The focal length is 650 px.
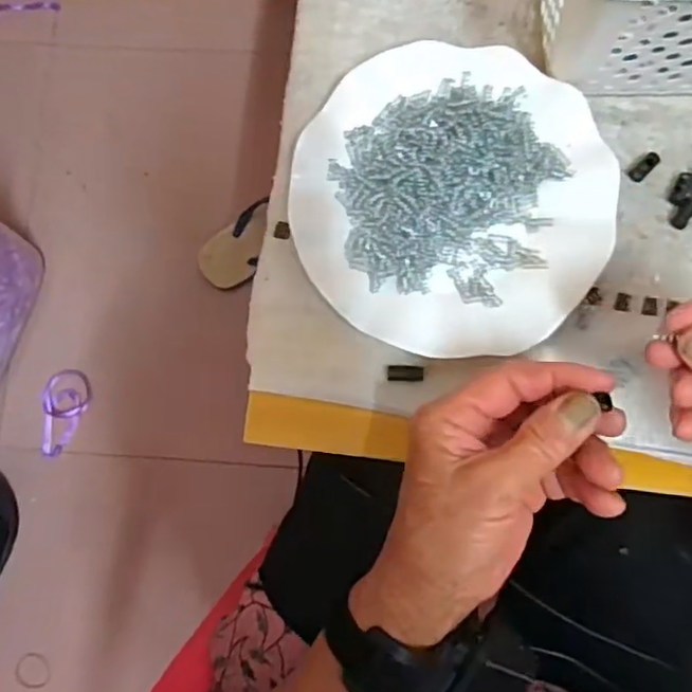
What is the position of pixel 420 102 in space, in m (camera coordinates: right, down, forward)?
(0.045, -0.146, 0.390)

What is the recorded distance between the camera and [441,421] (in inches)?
11.89

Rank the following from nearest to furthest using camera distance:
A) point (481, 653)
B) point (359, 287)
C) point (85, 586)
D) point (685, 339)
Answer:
point (685, 339), point (481, 653), point (359, 287), point (85, 586)

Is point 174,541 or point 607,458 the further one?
point 174,541

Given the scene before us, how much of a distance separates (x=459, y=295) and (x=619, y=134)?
14.3 centimetres

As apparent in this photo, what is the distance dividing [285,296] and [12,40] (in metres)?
0.814

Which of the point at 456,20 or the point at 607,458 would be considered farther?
the point at 456,20

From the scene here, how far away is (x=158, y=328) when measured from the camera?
0.908 metres

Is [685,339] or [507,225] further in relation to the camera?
[507,225]

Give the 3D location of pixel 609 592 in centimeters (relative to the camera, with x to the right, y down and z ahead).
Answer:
(17.2, 16.1, 42.4)

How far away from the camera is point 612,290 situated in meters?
0.384

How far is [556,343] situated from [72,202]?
2.568ft

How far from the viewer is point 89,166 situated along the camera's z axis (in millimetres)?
934

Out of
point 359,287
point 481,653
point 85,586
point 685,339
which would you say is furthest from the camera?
point 85,586

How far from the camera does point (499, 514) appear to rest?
0.915ft

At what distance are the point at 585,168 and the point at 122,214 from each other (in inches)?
28.42

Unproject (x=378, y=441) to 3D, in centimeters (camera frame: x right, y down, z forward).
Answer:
(1.9, 5.6, 38.1)

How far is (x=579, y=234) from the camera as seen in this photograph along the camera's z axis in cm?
37.5

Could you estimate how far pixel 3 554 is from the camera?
0.849 m

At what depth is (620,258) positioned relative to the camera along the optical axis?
38.7 cm

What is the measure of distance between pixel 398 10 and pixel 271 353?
0.233m

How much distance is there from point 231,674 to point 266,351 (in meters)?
0.216

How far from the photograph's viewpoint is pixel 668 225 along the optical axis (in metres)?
0.387
